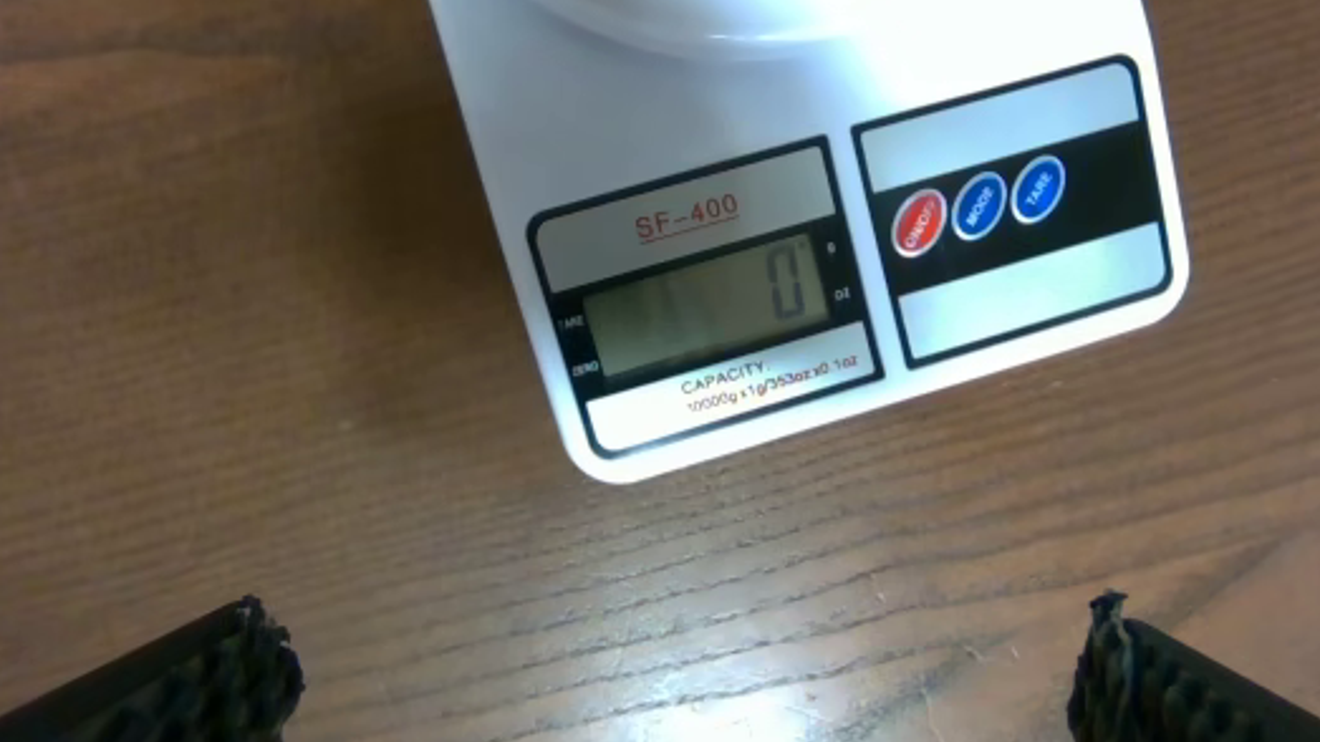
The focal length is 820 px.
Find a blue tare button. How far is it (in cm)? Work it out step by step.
Pixel: (978, 208)
Edge pixels: (980, 175), (980, 238)
Size in pixels = 238 - 175 = 63 px
Actual size ≈ 1.4 cm
Distance = focal length × actual size / size in pixels = 820 × 1.4 / 63 = 18.2 cm
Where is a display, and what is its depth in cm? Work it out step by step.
Pixel: (697, 311)
Edge pixels: (593, 341), (819, 276)
Size in pixels = √((819 - 593)² + (341 - 276)²) = 235 px
Actual size ≈ 5.2 cm
Distance = focal length × actual size / size in pixels = 820 × 5.2 / 235 = 18.1 cm
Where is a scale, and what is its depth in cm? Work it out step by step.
Pixel: (826, 160)
Edge pixels: (492, 209), (1145, 22)
Size in pixels = √((1145 - 492)² + (209 - 22)²) = 679 px
Actual size ≈ 15.2 cm
Distance = focal length × actual size / size in pixels = 820 × 15.2 / 679 = 18.4 cm
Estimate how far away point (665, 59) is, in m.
0.173
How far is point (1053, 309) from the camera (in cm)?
19.0
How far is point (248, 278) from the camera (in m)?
0.190
